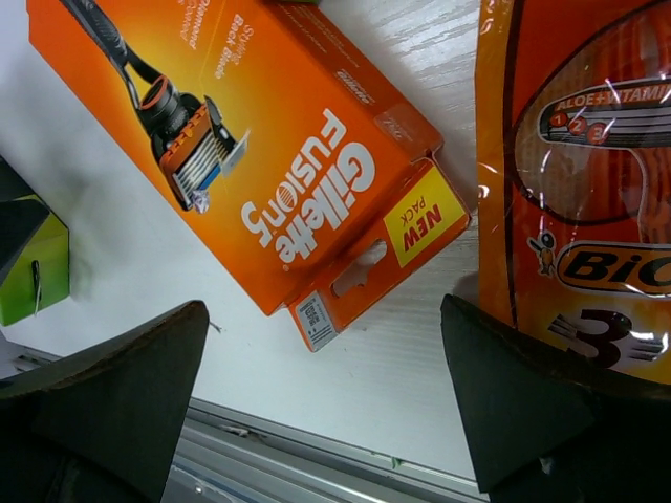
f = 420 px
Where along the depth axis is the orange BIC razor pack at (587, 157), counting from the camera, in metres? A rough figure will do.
0.10 m

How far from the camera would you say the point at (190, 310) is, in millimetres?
131 mm

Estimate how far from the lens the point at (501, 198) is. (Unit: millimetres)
125 mm

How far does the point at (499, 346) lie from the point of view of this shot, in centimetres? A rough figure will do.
10 cm

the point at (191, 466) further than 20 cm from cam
yes

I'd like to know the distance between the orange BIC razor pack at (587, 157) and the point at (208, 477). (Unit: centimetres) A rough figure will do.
40 cm

